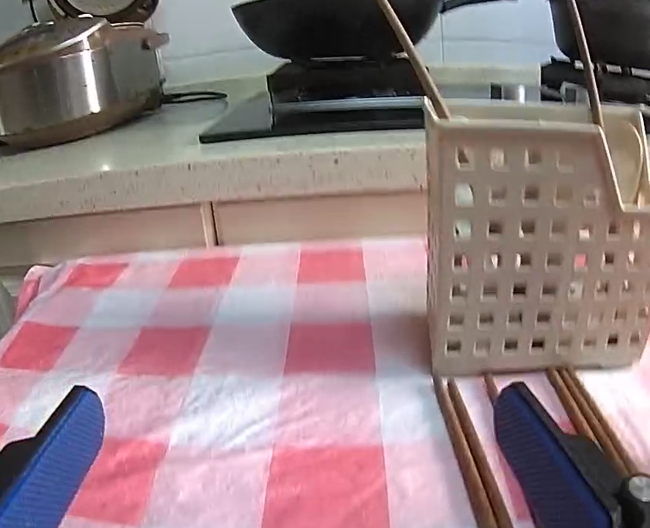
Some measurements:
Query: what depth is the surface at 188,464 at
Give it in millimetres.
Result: About 223 mm from the camera.
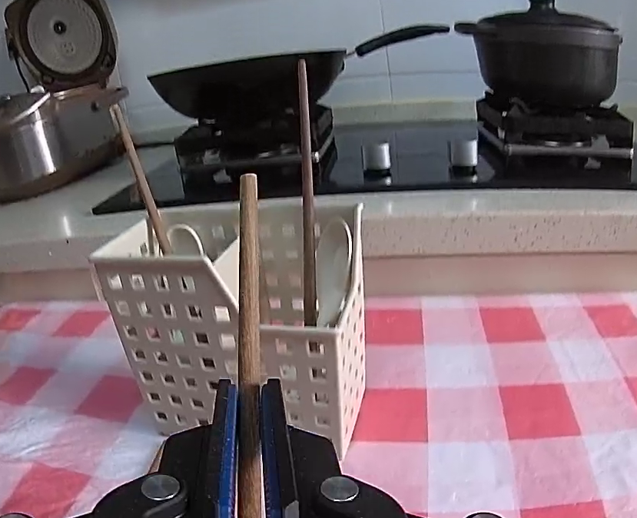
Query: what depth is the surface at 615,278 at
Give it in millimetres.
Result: About 432 mm from the camera.
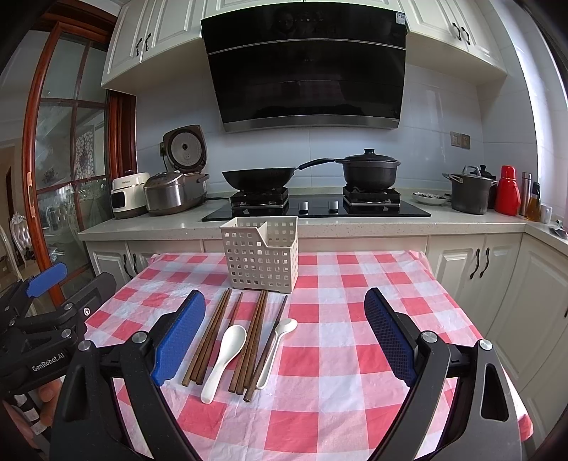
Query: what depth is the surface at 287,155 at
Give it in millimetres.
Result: About 1141 mm from the camera.
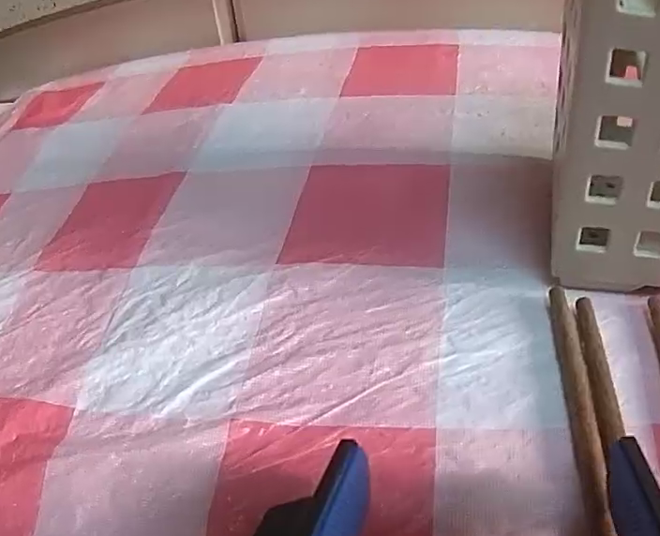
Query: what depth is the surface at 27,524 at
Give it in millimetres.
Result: About 143 mm from the camera.
